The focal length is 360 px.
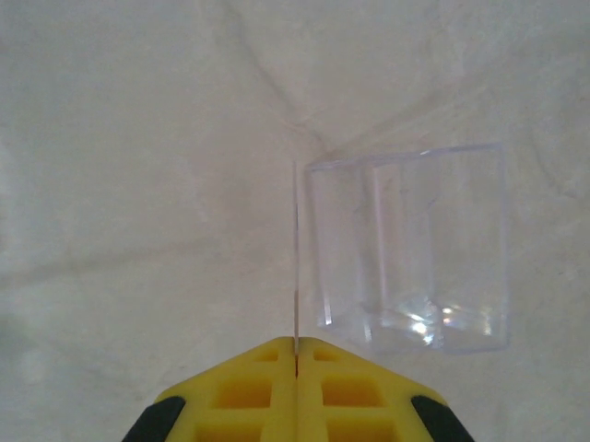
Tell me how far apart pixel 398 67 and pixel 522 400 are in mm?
247

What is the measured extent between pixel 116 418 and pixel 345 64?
0.831 feet

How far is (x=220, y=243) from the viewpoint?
21.6 cm

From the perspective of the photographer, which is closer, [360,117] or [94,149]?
[94,149]

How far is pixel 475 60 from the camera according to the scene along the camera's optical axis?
22.9 centimetres

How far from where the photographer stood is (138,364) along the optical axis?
21.5 cm

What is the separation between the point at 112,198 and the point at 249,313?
0.104 m

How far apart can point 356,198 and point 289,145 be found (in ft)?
0.173

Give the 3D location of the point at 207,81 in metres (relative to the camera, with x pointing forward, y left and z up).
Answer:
(0.206, 0.047, 0.081)

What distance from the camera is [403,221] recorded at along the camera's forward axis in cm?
23.2

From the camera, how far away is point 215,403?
6.5 centimetres

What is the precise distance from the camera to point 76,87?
0.645ft

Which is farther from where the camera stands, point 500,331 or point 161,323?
point 500,331

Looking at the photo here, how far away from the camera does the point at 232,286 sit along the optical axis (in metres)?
0.219

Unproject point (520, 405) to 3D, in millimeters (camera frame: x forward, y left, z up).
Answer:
(258, -165, -132)

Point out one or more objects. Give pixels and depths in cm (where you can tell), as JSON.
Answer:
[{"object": "clear box", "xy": [415, 250]}, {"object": "thin edge-on sheet", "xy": [295, 259], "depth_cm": 22.3}]

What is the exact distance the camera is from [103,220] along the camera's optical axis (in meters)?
0.205

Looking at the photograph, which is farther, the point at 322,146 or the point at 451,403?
the point at 451,403
